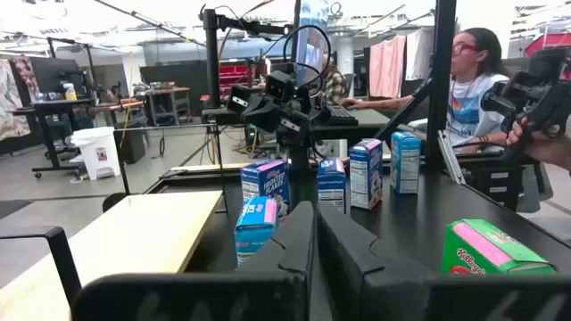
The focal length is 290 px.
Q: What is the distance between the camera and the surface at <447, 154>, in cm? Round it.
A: 70 cm
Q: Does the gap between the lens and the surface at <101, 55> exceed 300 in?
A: nope
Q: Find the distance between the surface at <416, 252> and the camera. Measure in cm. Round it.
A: 42 cm
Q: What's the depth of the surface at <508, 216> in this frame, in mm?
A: 505 mm
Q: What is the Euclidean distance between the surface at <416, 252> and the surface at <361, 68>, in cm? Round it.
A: 483 cm
